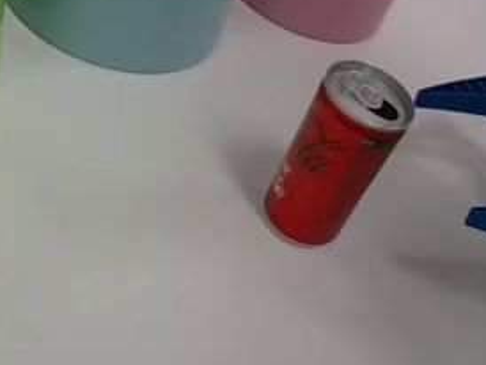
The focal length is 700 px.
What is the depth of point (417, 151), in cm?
53.3
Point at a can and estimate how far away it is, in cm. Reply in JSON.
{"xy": [353, 121], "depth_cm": 35.2}
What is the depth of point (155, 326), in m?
0.358
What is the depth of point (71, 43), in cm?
43.9
